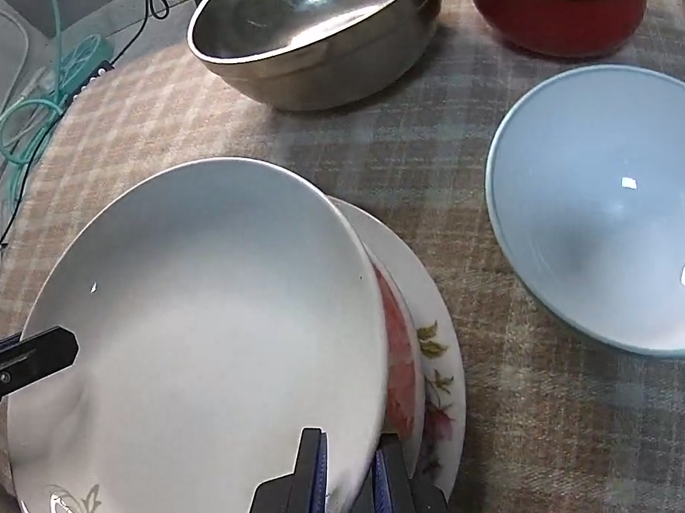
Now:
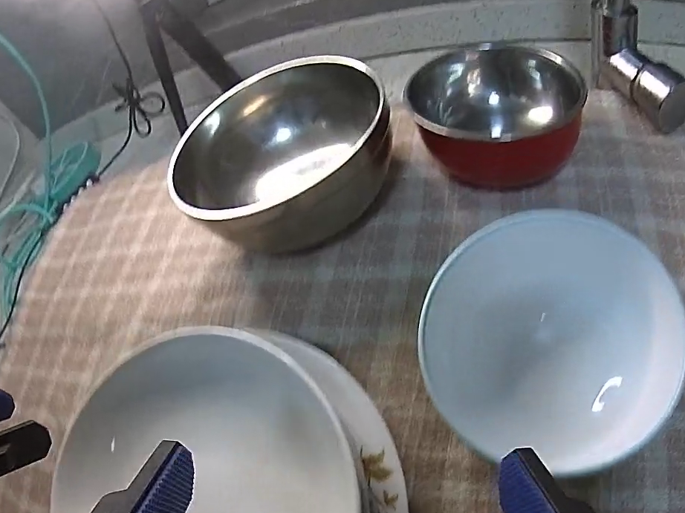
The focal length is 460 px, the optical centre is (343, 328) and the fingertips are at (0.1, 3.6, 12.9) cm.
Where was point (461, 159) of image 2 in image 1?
[517, 18]
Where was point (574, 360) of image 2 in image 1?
[657, 234]
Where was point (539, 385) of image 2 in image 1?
[614, 260]
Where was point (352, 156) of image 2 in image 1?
out of view
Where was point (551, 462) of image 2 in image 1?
[630, 340]
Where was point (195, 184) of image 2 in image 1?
[218, 44]
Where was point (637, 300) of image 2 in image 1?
out of view
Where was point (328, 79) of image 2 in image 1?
out of view
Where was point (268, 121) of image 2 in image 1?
out of view
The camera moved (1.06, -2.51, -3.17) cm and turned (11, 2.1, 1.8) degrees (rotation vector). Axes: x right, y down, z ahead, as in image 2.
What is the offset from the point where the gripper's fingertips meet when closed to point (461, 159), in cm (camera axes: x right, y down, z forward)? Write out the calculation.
Match in image 1: (517, 18)
Lens distortion: too large to triangulate
Estimated depth ≈ 23.7 cm
Right of the camera ≈ 6.6 cm
Down from the camera ≈ -9.4 cm
From the fingertips = (right, down, depth) − fingertips = (6.6, -9.4, 23.7) − (0.1, 3.6, 12.9) = (6.5, -13.0, 10.8) cm
Would the fingertips close on that exact spot? no
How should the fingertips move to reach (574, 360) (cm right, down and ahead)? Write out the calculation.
Match in image 1: (657, 234)
Lens distortion: too large to triangulate
Estimated depth ≈ 19.0 cm
Right of the camera ≈ 10.6 cm
Down from the camera ≈ 1.4 cm
From the fingertips = (right, down, depth) − fingertips = (10.6, 1.4, 19.0) − (0.1, 3.6, 12.9) = (10.5, -2.2, 6.1) cm
Would the fingertips close on that exact spot? no
